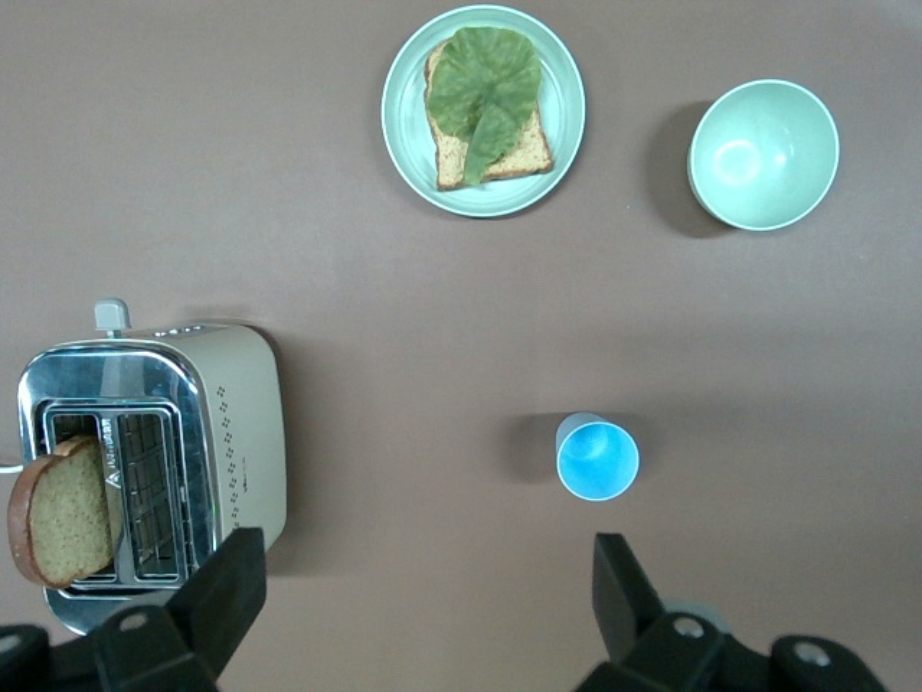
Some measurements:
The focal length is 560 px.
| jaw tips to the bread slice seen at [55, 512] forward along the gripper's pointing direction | 246 millimeters |
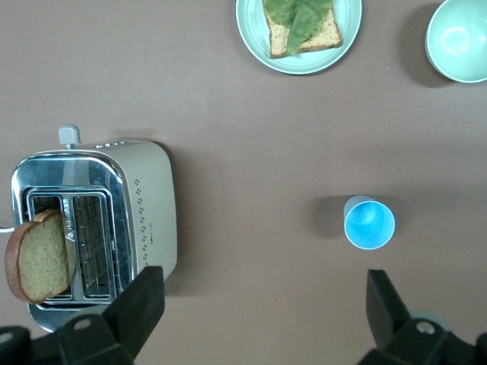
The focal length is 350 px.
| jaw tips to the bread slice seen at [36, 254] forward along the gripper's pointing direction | 250 millimeters |
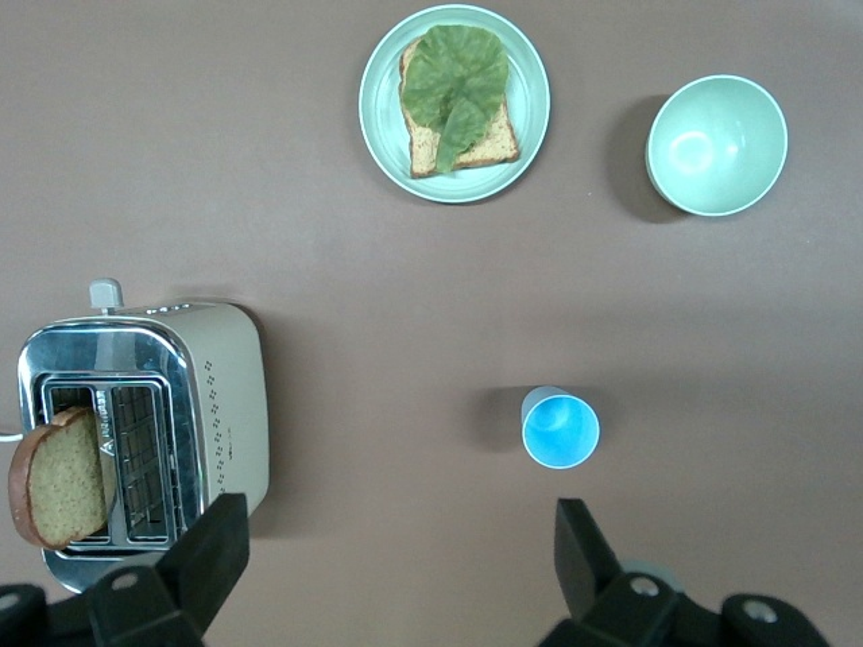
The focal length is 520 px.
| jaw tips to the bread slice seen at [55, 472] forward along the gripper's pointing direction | 249 millimeters |
